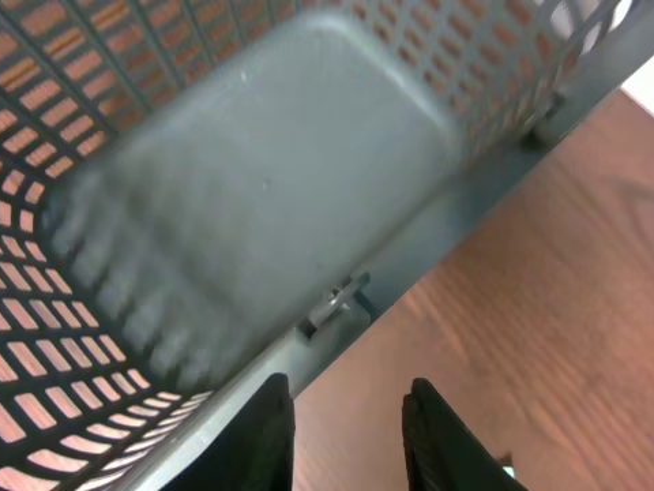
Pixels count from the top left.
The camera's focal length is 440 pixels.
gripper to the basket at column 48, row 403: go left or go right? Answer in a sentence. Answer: To center on the basket at column 48, row 403, the arm must translate left.
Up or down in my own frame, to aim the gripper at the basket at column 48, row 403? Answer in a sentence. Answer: In the gripper frame, pointing straight at the basket at column 48, row 403 requires the gripper to move down.
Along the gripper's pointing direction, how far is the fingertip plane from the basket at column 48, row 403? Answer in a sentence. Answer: The approach depth from the fingertips to the basket at column 48, row 403 is about 4.3 in.
